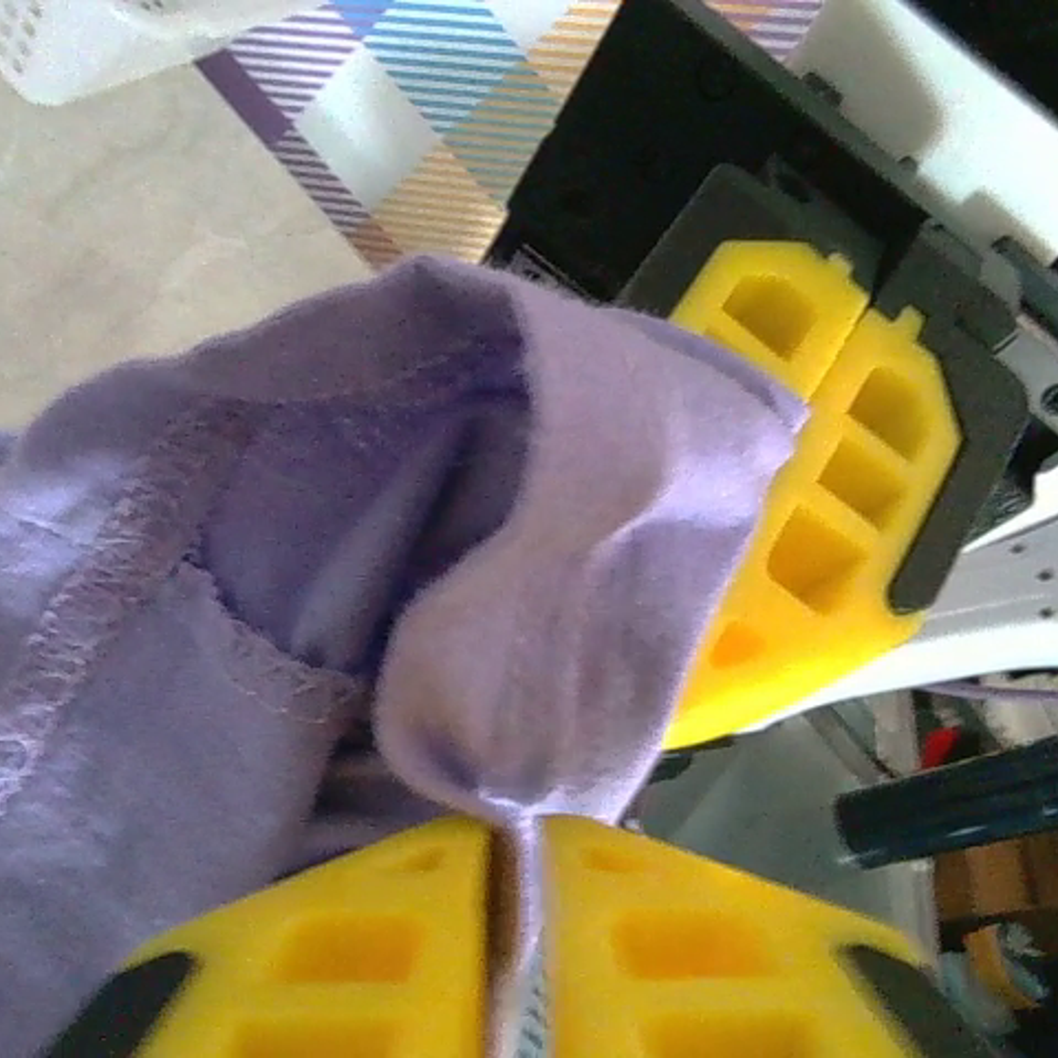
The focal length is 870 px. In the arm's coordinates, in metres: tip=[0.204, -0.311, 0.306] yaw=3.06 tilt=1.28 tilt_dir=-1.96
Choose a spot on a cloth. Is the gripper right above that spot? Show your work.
Cloth: pixel (439, 508)
Spot straight below the gripper: (515, 859)
Offset right in the image: about -0.022 m
Offset up in the image: about 0.031 m
Image right, in the arm's axes = (cos(yaw), sin(yaw)) = (cos(3.06), sin(3.06)) = (-0.997, 0.082)
Image up, in the arm's axes = (-sin(yaw), cos(yaw)) = (-0.082, -0.997)
Move = offset right * image right + offset up * image up = -0.022 * (-0.997, 0.082) + 0.031 * (-0.082, -0.997) = (0.019, -0.033) m
Target = tip + move = (0.204, -0.311) + (0.019, -0.033) = (0.223, -0.344) m
Distance to move = sqrt(0.019^2 + (-0.033)^2) = 0.038 m
Lined up (within 0.02 m)? 0.038 >= 0.02, so no
